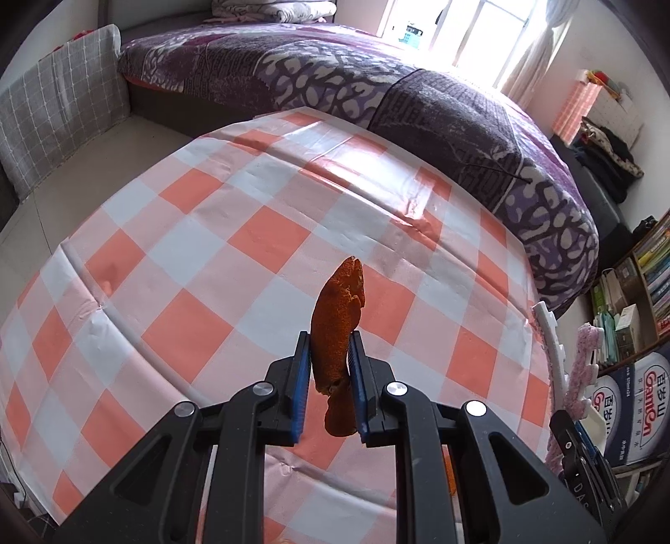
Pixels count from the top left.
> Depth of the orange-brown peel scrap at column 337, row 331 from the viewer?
~102 millimeters.
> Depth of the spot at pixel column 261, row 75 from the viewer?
~402 millimeters.
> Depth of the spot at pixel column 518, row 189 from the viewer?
~330 millimeters.
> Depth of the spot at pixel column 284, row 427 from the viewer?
~61 millimeters.
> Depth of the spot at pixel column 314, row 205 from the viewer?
~251 millimeters.
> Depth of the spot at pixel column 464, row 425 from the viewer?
~57 millimeters.
